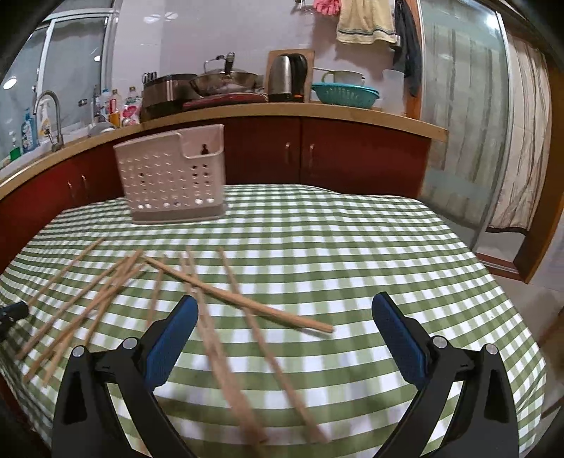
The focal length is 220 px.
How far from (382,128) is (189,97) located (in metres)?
0.929

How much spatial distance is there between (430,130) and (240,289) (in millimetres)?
574

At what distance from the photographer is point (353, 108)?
467 millimetres

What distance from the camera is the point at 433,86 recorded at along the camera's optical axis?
2.721ft

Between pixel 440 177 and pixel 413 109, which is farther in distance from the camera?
pixel 440 177

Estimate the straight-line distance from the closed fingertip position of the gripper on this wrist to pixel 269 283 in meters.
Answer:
0.095

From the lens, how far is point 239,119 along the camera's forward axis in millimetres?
599

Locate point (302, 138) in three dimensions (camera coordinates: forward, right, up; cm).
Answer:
(57.5, 5.5, 28.5)

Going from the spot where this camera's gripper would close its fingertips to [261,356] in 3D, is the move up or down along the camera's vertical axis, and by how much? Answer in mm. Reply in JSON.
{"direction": "down", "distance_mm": 57}

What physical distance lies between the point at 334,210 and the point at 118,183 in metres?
0.869

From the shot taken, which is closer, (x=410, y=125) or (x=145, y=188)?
(x=145, y=188)

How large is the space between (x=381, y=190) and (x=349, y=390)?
0.564m

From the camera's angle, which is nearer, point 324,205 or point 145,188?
point 145,188

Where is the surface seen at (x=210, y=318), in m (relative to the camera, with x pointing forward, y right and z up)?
(0.180, -0.066, -0.074)

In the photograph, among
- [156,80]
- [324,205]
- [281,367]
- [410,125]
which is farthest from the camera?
[156,80]

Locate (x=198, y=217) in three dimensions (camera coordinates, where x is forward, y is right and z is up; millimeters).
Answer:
(329, -136, 32)

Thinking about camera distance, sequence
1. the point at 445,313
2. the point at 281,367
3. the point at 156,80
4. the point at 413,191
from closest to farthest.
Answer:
the point at 281,367, the point at 445,313, the point at 413,191, the point at 156,80

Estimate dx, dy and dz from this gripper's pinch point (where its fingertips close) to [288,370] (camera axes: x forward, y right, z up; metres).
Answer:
(0.012, 0.003, -0.063)

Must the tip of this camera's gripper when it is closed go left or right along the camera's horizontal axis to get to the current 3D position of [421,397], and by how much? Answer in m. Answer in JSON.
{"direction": "right", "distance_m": 0.041}

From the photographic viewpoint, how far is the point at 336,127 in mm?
524

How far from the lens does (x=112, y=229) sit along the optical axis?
310 mm

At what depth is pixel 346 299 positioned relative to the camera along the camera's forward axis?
7.97 inches

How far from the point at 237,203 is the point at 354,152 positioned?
0.364 m

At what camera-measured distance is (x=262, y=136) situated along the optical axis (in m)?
0.608

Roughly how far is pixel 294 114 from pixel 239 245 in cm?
43.9

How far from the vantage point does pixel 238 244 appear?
0.280 metres

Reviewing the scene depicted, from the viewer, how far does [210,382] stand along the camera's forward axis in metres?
0.129
